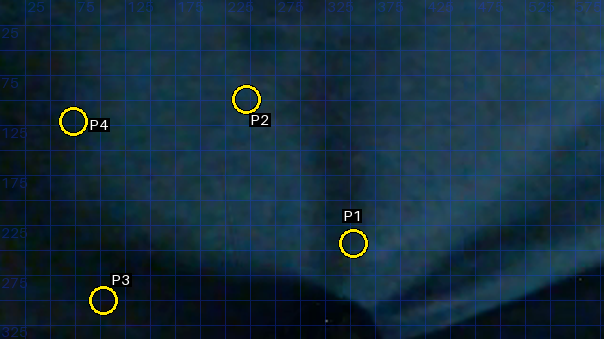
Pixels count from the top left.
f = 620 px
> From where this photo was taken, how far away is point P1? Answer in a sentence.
It's about 0.110 m away.
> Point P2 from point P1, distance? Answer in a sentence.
The distance is about 0.032 m.
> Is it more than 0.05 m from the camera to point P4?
yes
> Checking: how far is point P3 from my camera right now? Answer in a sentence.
It's 0.102 m away.
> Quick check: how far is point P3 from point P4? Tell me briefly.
Somewhere around 0.029 m.
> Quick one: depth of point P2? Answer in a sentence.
Point P2 sits about 0.100 m away.
